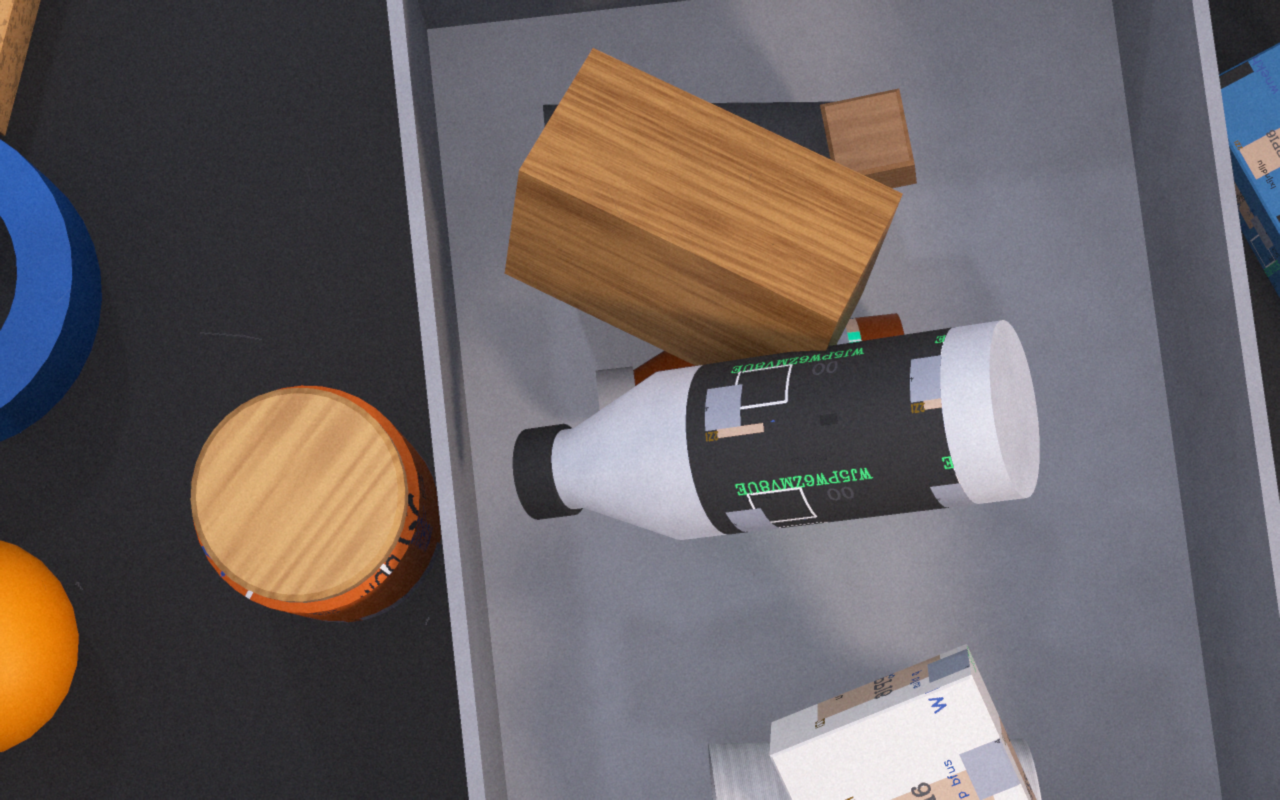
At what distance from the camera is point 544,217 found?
793mm

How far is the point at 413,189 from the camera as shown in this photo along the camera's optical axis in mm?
804

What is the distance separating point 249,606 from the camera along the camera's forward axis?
90.8cm

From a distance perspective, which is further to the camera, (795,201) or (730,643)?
(730,643)

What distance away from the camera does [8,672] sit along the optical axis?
842 millimetres

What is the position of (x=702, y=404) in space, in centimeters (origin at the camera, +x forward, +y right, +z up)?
(78.3, 1.9, -0.1)

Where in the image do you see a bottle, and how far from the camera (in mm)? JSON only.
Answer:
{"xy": [799, 438], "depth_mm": 767}

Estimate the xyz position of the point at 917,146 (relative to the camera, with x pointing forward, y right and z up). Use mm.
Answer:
(924, 101, 92)

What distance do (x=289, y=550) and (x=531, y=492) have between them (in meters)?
0.081

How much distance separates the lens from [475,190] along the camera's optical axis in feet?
3.027

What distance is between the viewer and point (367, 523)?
0.787 metres

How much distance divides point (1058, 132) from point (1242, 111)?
0.225 feet

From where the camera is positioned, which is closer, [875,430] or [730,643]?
[875,430]

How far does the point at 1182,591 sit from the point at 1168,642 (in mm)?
19

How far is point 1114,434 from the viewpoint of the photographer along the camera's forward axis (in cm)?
91.1

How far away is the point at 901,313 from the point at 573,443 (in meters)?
0.163

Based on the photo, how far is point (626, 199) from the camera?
2.545 feet
